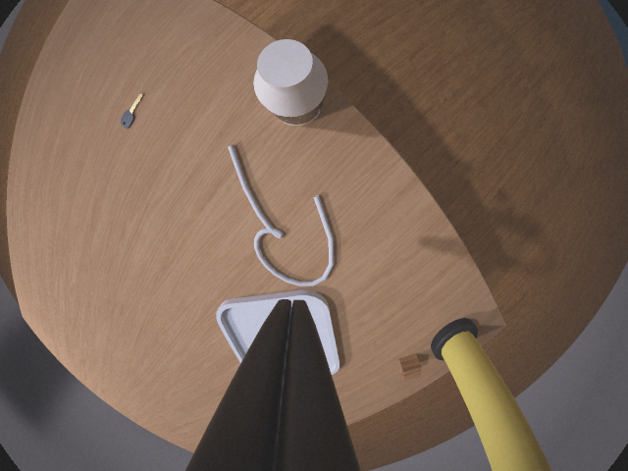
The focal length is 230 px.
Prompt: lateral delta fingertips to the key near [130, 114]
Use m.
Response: left by 0.217 meters

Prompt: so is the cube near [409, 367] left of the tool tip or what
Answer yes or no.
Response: no

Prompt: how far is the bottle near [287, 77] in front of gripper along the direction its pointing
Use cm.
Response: 2.8 centimeters

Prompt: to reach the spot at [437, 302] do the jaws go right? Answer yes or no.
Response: yes

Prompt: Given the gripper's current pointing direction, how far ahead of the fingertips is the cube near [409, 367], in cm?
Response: 14.0 centimeters

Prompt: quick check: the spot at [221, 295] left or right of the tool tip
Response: left

